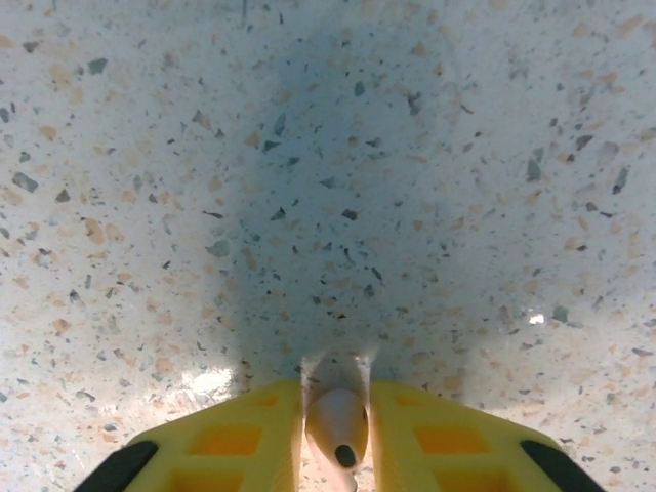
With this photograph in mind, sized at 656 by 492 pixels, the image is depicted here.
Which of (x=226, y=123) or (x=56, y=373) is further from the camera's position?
(x=56, y=373)

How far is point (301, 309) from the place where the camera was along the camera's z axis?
0.085 meters

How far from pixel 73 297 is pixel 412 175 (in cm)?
7.7

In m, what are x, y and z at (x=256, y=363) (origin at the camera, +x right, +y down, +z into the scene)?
(-0.016, 0.026, 0.091)

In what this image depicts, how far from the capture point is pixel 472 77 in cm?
6.8

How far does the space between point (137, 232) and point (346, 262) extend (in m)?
0.043

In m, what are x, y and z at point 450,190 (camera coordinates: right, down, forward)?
(0.023, -0.011, 0.075)

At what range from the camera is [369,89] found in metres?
0.070

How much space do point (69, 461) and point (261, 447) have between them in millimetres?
76

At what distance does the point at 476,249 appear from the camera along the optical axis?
0.259 ft

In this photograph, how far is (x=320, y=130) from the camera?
73 mm

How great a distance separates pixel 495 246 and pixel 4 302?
0.349 ft

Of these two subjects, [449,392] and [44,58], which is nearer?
[44,58]

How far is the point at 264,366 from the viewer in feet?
0.298

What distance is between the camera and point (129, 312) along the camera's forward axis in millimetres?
88

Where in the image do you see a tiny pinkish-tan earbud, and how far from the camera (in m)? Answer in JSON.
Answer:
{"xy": [337, 424], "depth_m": 0.082}

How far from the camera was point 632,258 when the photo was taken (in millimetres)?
78

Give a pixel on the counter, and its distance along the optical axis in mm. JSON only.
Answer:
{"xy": [482, 205], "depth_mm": 76}
